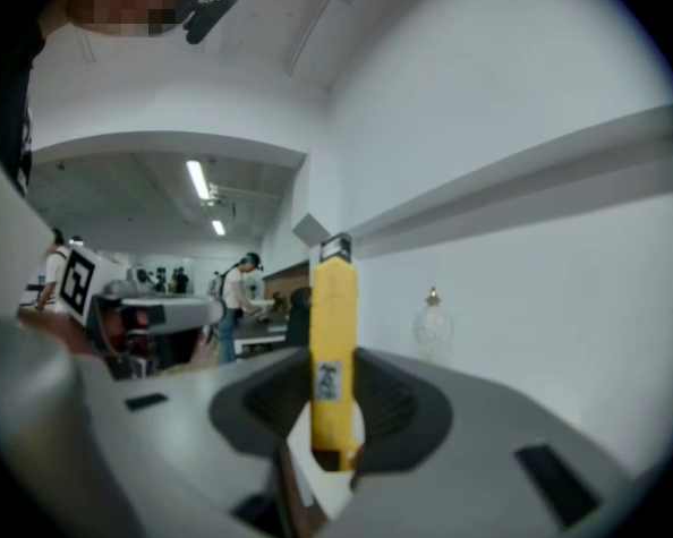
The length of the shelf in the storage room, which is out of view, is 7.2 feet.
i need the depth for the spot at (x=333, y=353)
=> ~10 cm.
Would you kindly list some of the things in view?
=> Gripper, held object, glass ornament or bottle, people, ceiling lights, walls
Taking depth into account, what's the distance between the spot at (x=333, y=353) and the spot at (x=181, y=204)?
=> ~628 cm.
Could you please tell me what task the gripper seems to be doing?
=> Holding or moving a gripped object
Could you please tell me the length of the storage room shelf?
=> 7.2 feet
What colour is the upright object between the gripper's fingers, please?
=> Yellow, with a dark top
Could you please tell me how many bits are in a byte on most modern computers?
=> Eight bits
